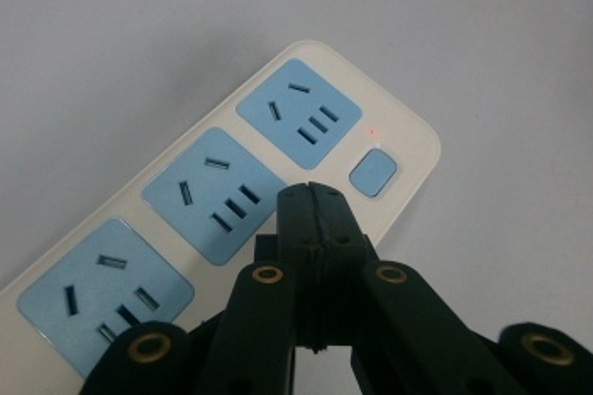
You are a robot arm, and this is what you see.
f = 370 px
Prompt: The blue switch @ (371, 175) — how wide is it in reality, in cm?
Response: 1.1 centimeters.

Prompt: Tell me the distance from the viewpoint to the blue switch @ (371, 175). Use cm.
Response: 12.4 centimeters.

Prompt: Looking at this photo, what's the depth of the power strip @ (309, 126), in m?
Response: 0.127 meters.

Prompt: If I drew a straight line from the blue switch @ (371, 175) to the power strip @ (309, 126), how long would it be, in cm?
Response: 2.7 centimeters.

